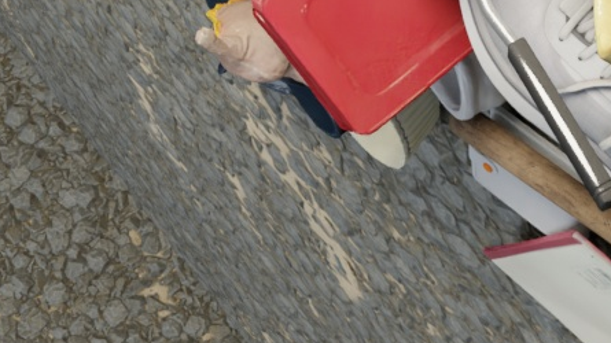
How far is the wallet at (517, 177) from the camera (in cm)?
104.4
